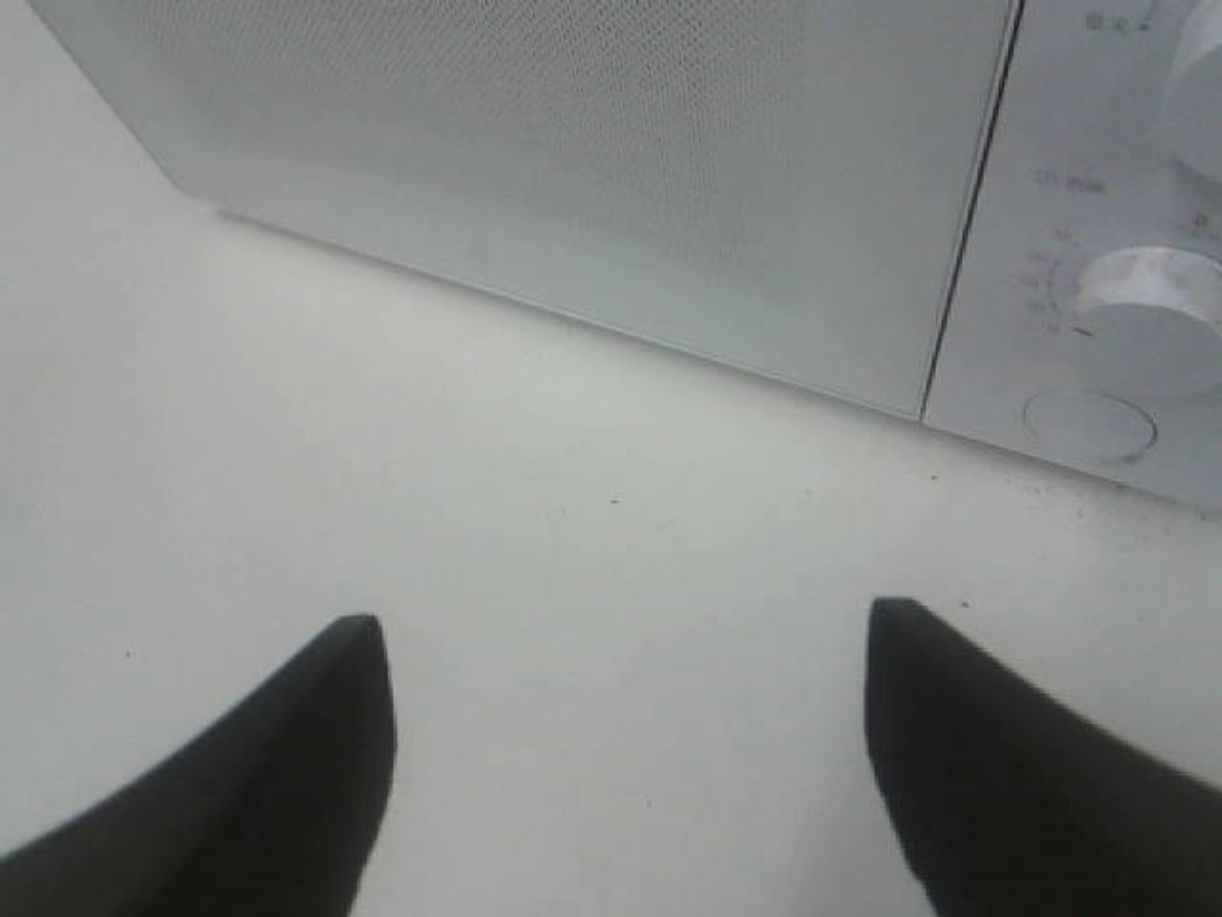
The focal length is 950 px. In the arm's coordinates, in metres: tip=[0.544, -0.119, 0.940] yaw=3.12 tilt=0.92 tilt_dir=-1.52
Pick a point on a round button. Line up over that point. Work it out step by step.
Round button: pixel (1087, 421)
Where the gripper would land: (662, 870)
Offset right in the image: about 0.129 m
Offset up in the image: about 0.109 m
Image right, in the arm's axes = (cos(yaw), sin(yaw)) = (cos(3.12), sin(3.12)) = (-1.000, 0.022)
Image up, in the arm's axes = (-sin(yaw), cos(yaw)) = (-0.022, -1.000)
Move = offset right * image right + offset up * image up = 0.129 * (-1.000, 0.022) + 0.109 * (-0.022, -1.000) = (-0.131, -0.106) m
Goal = tip + move = (0.544, -0.119) + (-0.131, -0.106) = (0.413, -0.225) m
Distance to move = sqrt((-0.131)^2 + (-0.106)^2) = 0.169 m
Already lined up (within 0.02 m)? 0.169 >= 0.02, so no
